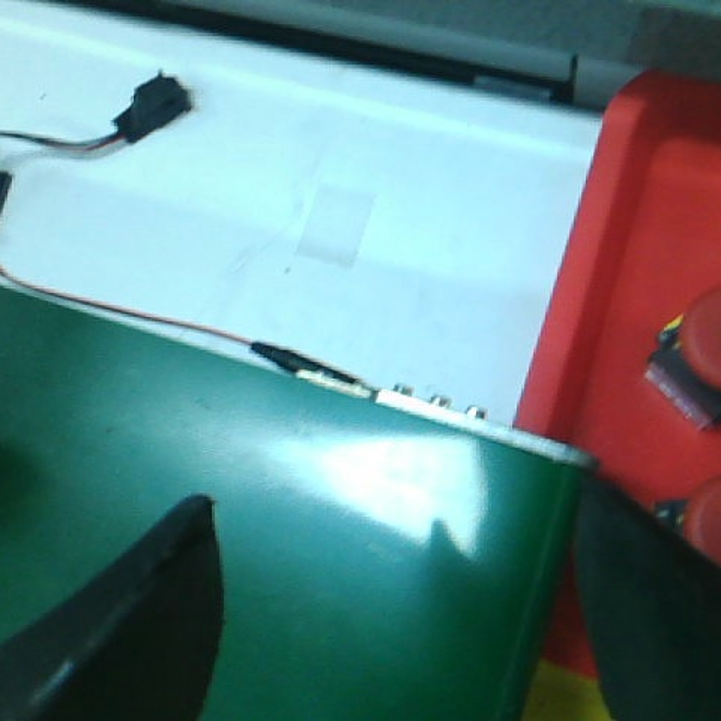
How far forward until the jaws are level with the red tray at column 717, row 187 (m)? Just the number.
0.24

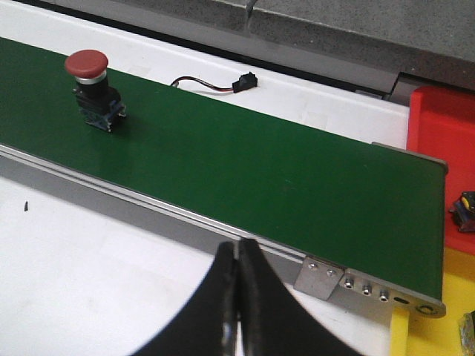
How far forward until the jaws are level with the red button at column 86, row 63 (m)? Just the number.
0.24

